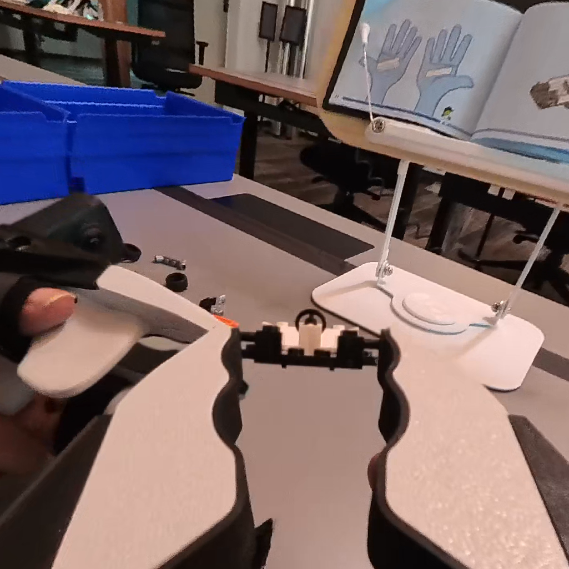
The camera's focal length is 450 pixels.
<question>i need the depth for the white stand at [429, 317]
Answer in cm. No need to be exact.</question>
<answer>46 centimeters</answer>
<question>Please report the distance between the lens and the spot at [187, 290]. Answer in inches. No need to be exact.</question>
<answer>18 inches</answer>
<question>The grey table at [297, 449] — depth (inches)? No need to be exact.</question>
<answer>11 inches</answer>
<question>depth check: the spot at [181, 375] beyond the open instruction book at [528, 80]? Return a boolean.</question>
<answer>False</answer>
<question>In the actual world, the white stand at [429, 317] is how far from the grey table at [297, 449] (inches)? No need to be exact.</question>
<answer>9 inches</answer>
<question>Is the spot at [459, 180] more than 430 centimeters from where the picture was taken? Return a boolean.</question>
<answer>False</answer>
